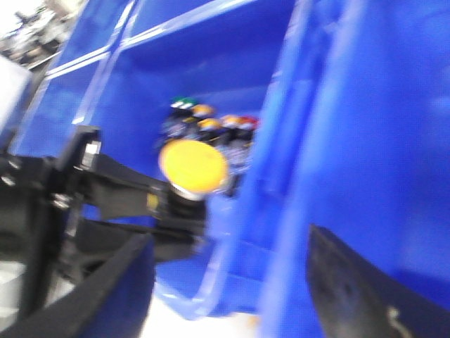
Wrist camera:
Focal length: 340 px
The three-part move needed to put the fingertips on the yellow button at (193, 165) is 19 mm to the left, 3 mm up and 76 mm forward.
The TCP must translate sideways to align with the blue bin at (370, 182), by 106 mm to the right.
The remaining forward travel before the fingers are even with the blue bin at (370, 182) is 133 mm.
